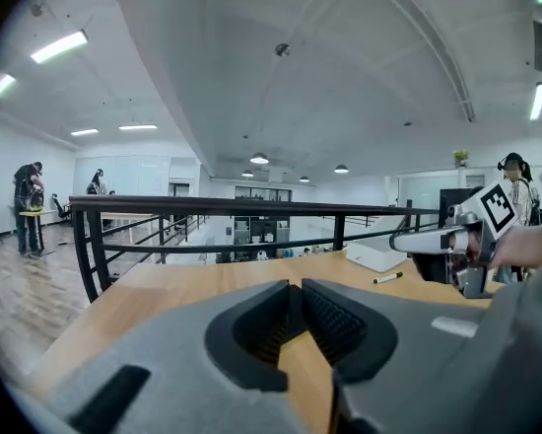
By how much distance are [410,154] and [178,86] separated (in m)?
6.550

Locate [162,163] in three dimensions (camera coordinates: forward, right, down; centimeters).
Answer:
(435.8, -371.7, -173.0)

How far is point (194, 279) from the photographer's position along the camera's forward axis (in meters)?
0.466

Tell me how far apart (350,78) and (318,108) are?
117.7cm

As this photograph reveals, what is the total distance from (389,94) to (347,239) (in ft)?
11.835

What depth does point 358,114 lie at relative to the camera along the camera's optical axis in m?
3.008

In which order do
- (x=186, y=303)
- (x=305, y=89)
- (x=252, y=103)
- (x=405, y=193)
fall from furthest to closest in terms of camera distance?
(x=405, y=193), (x=252, y=103), (x=305, y=89), (x=186, y=303)

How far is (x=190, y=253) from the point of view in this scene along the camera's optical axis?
0.687 metres

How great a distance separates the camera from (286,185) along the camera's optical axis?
8133mm

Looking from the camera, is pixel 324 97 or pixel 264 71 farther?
pixel 324 97

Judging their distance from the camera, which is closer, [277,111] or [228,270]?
[228,270]

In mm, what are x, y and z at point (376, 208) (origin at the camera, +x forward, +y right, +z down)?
(1001, 837, -58)

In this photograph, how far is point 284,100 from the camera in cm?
299.0

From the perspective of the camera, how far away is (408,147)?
11.336 feet

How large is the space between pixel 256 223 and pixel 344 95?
658.3 centimetres

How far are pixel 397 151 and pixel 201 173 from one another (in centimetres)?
714.7

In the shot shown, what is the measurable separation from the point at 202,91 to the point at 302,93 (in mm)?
2113

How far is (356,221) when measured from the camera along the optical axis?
576.8 cm

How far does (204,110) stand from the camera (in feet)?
8.306

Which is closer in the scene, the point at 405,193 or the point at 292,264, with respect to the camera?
the point at 292,264

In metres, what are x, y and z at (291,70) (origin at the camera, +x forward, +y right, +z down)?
(2.080, 0.291, -2.795)

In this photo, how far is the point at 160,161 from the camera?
4.329 metres

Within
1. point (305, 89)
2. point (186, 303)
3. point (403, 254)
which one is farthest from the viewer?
point (305, 89)
